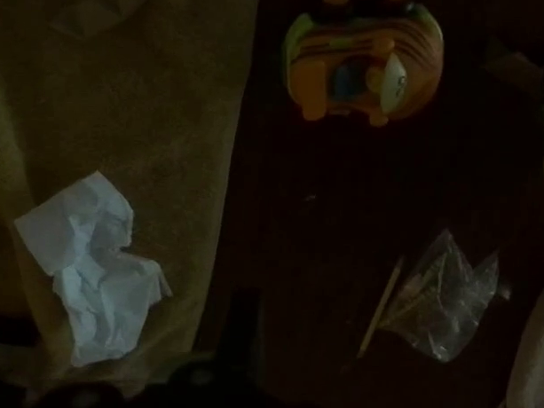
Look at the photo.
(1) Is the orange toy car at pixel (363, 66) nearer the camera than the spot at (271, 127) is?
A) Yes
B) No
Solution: A) Yes
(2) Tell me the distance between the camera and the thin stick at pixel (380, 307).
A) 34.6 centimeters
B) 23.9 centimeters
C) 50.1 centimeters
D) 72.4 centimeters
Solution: D) 72.4 centimeters
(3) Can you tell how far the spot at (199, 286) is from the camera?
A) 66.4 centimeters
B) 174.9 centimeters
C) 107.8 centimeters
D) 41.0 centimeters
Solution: A) 66.4 centimeters
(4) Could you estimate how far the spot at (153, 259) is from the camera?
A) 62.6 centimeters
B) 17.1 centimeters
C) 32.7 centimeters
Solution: A) 62.6 centimeters
